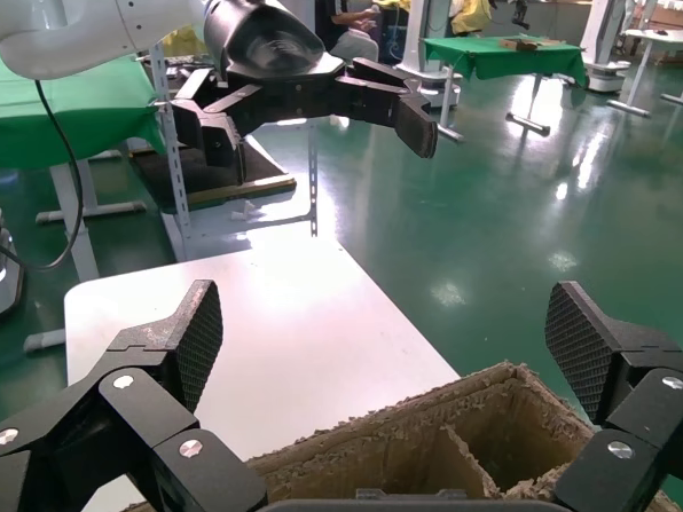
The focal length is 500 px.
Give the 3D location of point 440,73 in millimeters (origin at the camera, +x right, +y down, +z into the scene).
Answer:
(853, -1567, 4305)

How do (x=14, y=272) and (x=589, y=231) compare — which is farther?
(x=589, y=231)

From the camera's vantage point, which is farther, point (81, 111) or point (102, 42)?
point (81, 111)

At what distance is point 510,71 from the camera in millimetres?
3260

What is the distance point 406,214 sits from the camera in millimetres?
2718

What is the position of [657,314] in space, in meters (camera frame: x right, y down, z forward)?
(1.325, 0.245, 2.056)

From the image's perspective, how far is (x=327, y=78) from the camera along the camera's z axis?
320 mm

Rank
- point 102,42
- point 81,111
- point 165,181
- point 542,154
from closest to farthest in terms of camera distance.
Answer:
point 102,42 < point 81,111 < point 165,181 < point 542,154

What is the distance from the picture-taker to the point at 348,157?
3.380 metres

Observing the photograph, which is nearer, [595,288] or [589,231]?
[595,288]

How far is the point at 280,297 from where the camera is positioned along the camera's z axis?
1001mm

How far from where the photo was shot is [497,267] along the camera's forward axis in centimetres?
230.7

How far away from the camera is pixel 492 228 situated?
261.2cm

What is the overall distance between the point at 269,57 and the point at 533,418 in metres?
0.373

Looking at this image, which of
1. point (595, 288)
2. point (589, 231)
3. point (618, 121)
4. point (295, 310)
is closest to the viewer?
point (295, 310)

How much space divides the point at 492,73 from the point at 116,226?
2.451m

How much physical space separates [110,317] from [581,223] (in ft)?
8.168

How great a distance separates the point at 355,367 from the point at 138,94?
3.406 feet

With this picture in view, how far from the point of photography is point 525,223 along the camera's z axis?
2666mm

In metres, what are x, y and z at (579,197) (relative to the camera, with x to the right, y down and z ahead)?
(1.421, -0.349, 2.958)

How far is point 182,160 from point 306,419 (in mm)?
1570

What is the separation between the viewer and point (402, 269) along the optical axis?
7.459ft

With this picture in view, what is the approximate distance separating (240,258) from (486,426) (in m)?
0.756
